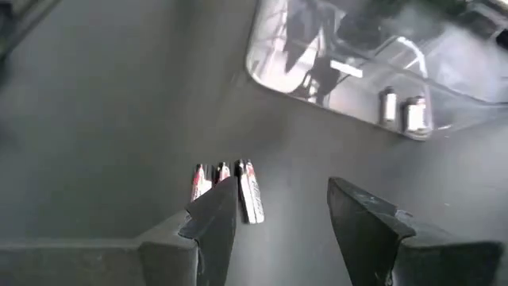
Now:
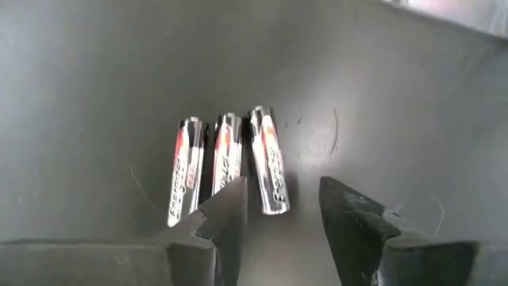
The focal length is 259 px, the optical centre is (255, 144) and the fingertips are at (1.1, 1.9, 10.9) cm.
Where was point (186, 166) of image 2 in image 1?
[201, 192]
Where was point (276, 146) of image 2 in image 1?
[257, 179]
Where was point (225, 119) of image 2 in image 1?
[225, 164]
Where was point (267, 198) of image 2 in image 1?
[253, 209]
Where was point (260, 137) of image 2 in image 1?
[245, 174]
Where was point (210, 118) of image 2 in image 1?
[215, 164]
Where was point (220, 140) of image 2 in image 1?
[221, 176]
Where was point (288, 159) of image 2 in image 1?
[263, 190]
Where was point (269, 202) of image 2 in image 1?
[254, 212]
